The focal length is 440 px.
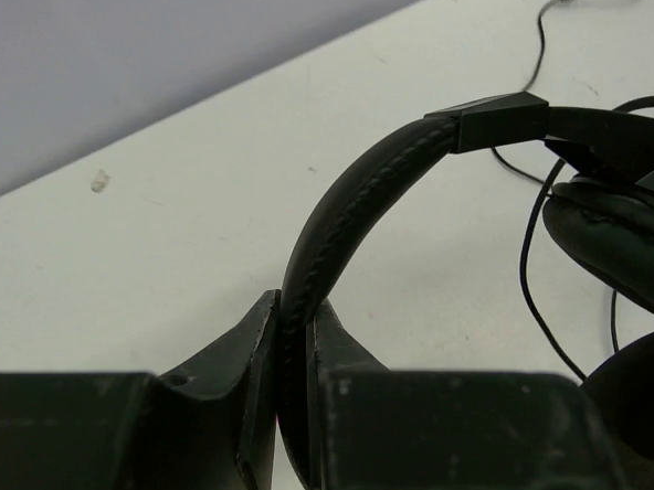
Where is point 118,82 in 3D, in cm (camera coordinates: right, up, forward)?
(-24.4, 19.1, 50.1)

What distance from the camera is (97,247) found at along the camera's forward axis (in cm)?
48.8

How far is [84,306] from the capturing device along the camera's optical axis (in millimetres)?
460

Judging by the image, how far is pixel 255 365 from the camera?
83 mm

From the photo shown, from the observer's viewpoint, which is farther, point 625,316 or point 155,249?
point 155,249

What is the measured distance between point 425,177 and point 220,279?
243 mm

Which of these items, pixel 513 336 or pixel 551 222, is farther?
pixel 513 336

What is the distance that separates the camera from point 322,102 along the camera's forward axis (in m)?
0.528

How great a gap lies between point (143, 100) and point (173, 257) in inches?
8.43

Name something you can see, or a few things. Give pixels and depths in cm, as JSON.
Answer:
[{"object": "earcup", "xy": [619, 245], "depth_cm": 11.8}, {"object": "padded headband", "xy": [355, 196], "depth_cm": 10.8}]

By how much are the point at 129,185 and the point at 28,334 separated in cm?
20.0

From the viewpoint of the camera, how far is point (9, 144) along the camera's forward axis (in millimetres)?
500

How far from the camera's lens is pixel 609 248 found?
0.120 metres

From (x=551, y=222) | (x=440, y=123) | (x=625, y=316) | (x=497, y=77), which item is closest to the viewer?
(x=440, y=123)

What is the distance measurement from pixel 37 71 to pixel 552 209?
522 mm

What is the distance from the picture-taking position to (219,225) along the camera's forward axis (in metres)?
0.477

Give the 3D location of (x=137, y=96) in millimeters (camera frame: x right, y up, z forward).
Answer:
(-233, 183, 526)

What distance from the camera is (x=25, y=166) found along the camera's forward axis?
53.3 cm
